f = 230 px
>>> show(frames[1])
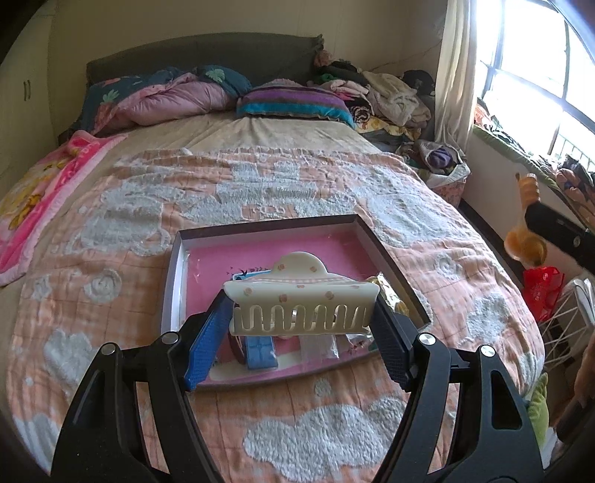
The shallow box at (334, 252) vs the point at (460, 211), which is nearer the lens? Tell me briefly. Looks like the shallow box at (334, 252).
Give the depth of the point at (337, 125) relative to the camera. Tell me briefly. I'd estimate 1.050 m.
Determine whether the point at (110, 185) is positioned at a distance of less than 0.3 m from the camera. Nope.
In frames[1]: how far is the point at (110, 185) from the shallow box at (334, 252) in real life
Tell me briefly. Roughly 0.597 m in a straight line.
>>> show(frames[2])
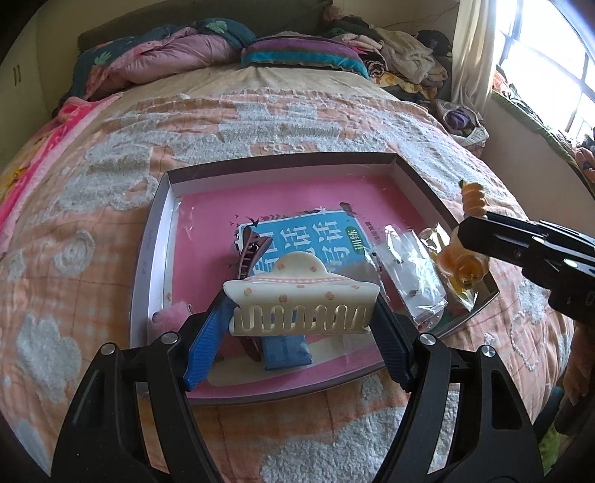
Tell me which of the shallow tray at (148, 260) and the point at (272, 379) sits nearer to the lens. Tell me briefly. the point at (272, 379)
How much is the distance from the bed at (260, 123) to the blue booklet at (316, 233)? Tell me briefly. Roughly 0.278 m in a straight line.
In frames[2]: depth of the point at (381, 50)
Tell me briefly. About 1.108 m.
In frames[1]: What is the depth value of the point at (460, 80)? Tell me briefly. 1.094 m, roughly.
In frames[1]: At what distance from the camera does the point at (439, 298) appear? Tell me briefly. It's 0.306 m away.
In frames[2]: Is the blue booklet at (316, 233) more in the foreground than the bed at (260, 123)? Yep.
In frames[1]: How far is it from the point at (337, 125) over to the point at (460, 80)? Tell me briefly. Close to 1.214 m.
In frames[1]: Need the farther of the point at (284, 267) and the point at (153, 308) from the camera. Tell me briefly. The more distant is the point at (153, 308).
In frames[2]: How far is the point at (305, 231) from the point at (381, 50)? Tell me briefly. ~1.663 m
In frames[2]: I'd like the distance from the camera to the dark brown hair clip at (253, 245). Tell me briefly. The depth is 0.180 m.
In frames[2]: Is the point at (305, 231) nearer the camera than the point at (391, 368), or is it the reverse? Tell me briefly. That's the point at (391, 368).
